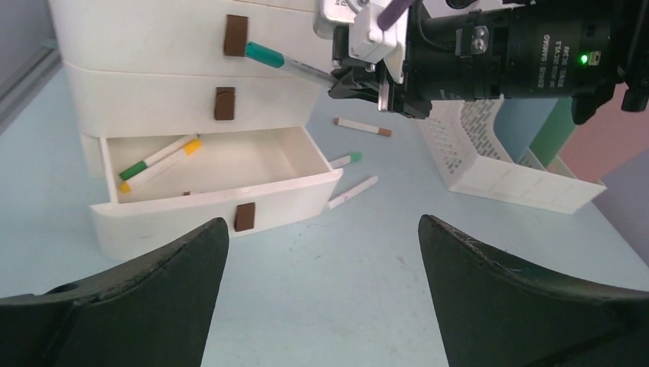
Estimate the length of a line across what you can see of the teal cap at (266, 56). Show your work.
Real span ≈ 3.1 cm
Edges: (246, 47), (283, 63)
Span in the image = √((283 − 246)² + (63 − 47)²) = 40 px
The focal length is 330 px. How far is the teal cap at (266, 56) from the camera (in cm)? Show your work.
Distance = focal length × real span / span in the image = 330 × 3.1 / 40 = 25.6 cm
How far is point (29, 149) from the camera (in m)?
0.377
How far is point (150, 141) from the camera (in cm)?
41.3
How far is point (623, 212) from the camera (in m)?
0.762
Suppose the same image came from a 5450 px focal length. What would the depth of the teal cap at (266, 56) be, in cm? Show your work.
Distance = focal length × real span / span in the image = 5450 × 3.1 / 40 = 422.4 cm
